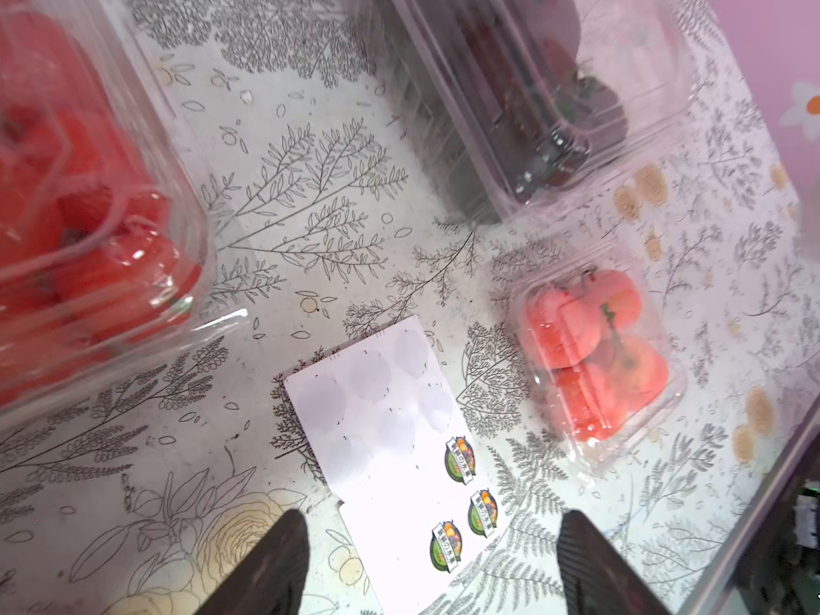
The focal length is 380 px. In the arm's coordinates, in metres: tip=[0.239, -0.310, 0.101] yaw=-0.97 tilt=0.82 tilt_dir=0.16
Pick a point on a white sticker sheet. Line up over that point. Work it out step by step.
White sticker sheet: pixel (378, 426)
Going straight down, the gripper lands at: (358, 475)
Error right in the image ~ 0.009 m
Error up in the image ~ 0.020 m
Image right, in the arm's axes = (cos(yaw), sin(yaw)) = (cos(-0.97), sin(-0.97)) = (0.565, -0.825)
Image up, in the arm's axes = (-sin(yaw), cos(yaw)) = (0.825, 0.565)
Move = error right * image right + error up * image up = 0.009 * (0.565, -0.825) + 0.020 * (0.825, 0.565) = (0.022, 0.004) m
New position = tip + move = (0.239, -0.310) + (0.022, 0.004) = (0.261, -0.306) m
Length of the move = sqrt(0.022**2 + 0.004**2) = 0.022 m
Already lined up (within 0.02 m)? 0.022 >= 0.02, so no
